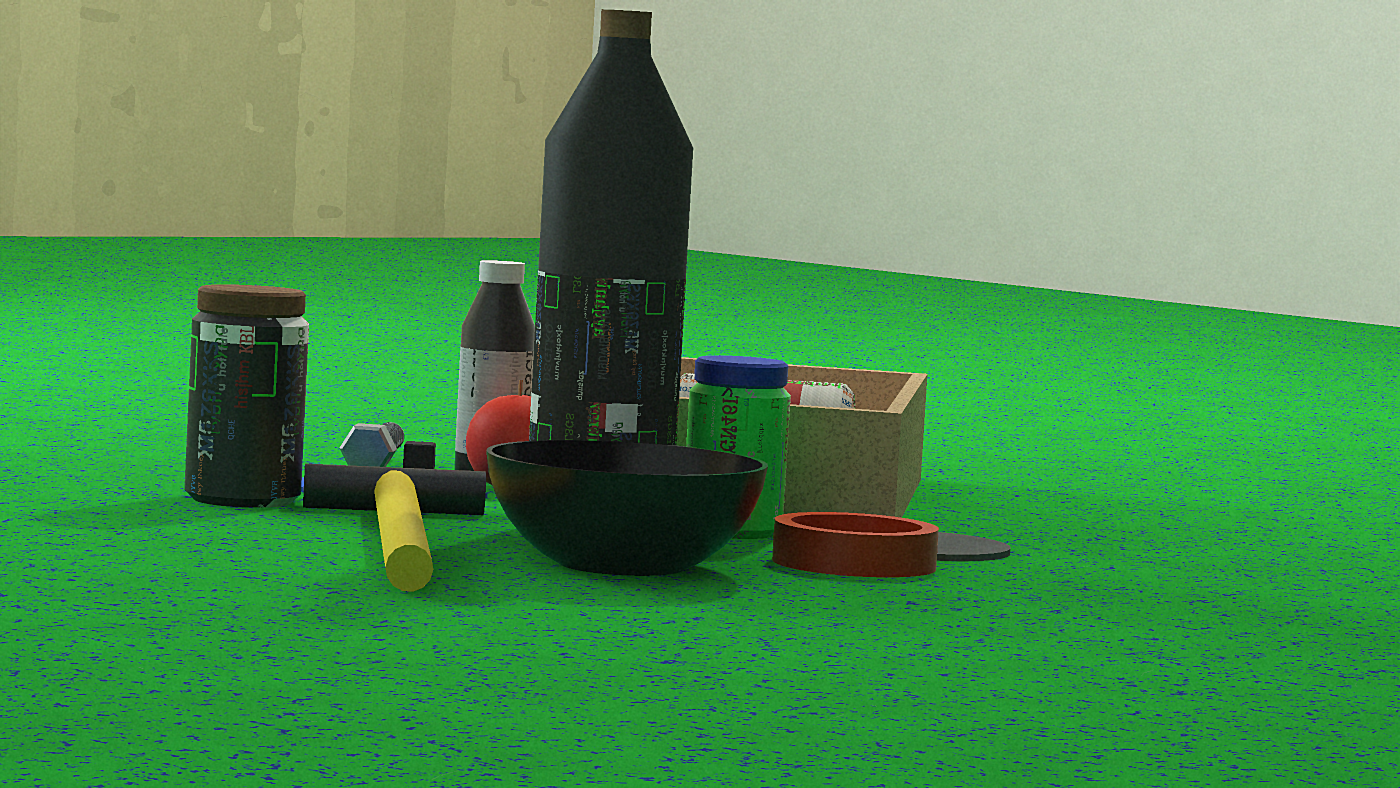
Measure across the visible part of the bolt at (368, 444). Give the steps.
True span ≈ 3.9 cm
Endpoints: (342, 444), (401, 444)
Span in pixels = 401 - 342 = 59 px
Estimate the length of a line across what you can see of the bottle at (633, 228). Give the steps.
True span ≈ 8.6 cm
Endpoints: (541, 223), (688, 231)
Span in pixels = √((688 - 541)² + (231 - 223)²) = 147 px
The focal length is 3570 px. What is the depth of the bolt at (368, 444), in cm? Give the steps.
Depth = focal length · true span / span in pixels = 3570 · 3.9 / 59 = 236.0 cm
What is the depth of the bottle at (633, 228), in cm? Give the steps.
Depth = focal length · true span / span in pixels = 3570 · 8.6 / 147 = 208.9 cm
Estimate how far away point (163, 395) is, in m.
2.781
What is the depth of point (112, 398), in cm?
273.7
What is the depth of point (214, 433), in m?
2.150
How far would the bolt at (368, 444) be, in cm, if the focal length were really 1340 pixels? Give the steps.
Depth = focal length · true span / span in pixels = 1340 · 3.9 / 59 = 88.6 cm
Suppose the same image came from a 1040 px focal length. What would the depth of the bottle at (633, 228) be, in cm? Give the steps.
Depth = focal length · true span / span in pixels = 1040 · 8.6 / 147 = 60.8 cm
